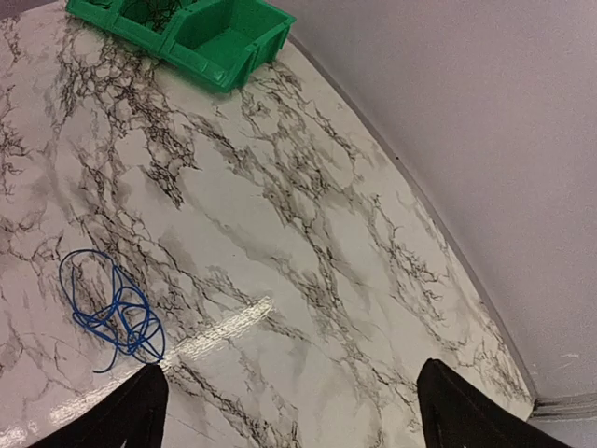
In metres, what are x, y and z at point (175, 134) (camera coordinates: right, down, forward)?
(-0.143, -0.108, 0.373)

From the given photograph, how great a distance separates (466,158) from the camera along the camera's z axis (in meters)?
0.40

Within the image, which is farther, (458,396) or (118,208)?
(118,208)

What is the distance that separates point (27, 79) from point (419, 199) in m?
0.63

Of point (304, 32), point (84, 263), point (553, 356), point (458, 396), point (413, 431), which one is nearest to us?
point (458, 396)

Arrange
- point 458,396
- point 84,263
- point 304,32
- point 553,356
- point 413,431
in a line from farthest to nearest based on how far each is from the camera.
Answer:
point 304,32 → point 553,356 → point 413,431 → point 84,263 → point 458,396

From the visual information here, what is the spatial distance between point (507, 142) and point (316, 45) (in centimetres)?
37.8

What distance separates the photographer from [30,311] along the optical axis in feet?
0.77

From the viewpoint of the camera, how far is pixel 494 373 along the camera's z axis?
0.38m

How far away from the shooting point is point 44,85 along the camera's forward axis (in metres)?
0.34

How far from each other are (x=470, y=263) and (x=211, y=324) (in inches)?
15.52

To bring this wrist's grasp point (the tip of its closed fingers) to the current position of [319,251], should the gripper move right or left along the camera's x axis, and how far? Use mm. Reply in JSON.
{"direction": "right", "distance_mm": 32}

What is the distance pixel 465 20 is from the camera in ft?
1.03

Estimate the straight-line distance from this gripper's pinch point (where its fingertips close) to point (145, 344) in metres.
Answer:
0.23

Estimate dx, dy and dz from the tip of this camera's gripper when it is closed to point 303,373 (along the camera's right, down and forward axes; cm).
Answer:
(1.2, 10.3, 21.0)

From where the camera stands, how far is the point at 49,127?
31.8 centimetres

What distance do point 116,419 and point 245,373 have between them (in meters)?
0.25

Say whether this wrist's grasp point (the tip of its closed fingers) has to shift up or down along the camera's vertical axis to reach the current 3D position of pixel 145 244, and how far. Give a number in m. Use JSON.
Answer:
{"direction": "up", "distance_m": 0.029}

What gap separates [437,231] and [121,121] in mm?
466

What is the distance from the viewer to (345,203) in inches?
16.23

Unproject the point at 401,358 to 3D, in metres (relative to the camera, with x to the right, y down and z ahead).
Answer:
(0.132, 0.164, 0.345)

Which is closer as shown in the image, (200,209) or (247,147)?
(200,209)

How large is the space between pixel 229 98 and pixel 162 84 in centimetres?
9.8

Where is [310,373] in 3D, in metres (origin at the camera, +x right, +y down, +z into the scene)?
(0.020, 0.156, 0.306)

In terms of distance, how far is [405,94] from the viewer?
44.4 cm

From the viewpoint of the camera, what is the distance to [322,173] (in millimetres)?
422

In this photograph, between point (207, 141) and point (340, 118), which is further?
point (340, 118)
